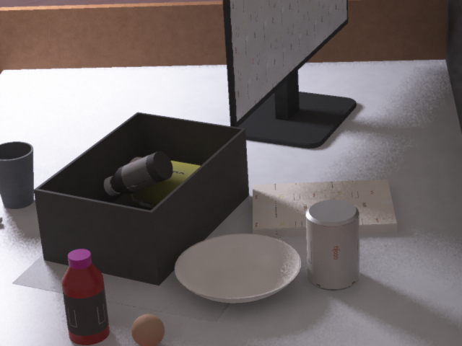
* **estimated depth of pixel (12, 321):** 1.68 m.
* **estimated depth of pixel (194, 117):** 2.28 m.
* **estimated depth of the monitor at (273, 65):** 2.09 m.
* **estimated depth of the bottle at (84, 300):** 1.59 m.
* **estimated depth of the book at (294, 200):** 1.93 m.
* **estimated depth of pixel (112, 231):** 1.74 m.
